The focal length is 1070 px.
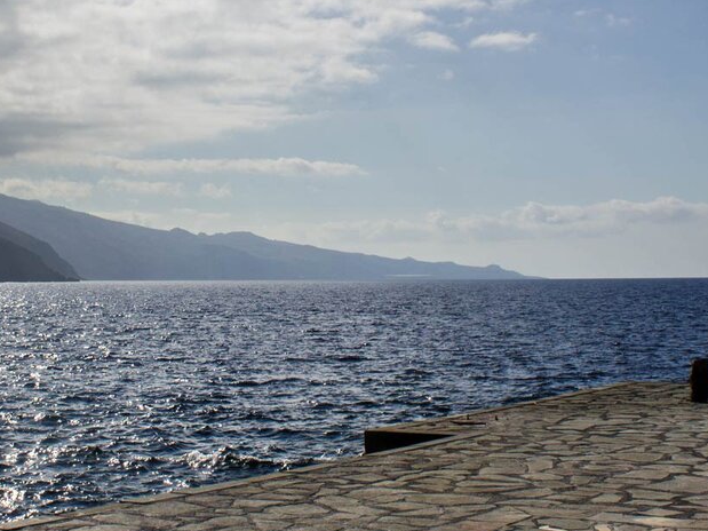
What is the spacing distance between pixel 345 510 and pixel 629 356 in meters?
43.2

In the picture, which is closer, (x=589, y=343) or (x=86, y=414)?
(x=86, y=414)

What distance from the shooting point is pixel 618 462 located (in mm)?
11908

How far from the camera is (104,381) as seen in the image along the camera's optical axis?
4029cm

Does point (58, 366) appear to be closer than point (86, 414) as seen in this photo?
No

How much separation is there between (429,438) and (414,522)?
5.04 m

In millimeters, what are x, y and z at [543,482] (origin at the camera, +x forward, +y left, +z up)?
(10660, -1785, -2056)

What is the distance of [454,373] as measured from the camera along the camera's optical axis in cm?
4130

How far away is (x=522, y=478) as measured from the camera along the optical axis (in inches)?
427

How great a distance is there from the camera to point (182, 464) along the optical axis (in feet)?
72.3

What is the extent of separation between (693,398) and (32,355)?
42240 millimetres

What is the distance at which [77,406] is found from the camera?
3232 cm

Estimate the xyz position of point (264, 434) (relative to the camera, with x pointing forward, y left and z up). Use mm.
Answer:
(26037, 2175, -4039)

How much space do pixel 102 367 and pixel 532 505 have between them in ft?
128

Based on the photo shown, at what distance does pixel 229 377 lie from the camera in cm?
4092

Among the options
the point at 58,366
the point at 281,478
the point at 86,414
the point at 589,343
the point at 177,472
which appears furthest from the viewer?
the point at 589,343

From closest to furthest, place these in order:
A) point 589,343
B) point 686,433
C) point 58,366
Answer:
1. point 686,433
2. point 58,366
3. point 589,343

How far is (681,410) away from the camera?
16897mm

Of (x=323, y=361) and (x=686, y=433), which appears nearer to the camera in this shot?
(x=686, y=433)

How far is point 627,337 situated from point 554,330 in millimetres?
7798

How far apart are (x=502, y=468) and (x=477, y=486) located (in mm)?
1133

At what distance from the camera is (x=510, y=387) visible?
119ft

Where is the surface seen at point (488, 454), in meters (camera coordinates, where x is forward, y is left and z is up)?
(12.36, -1.48, -2.10)
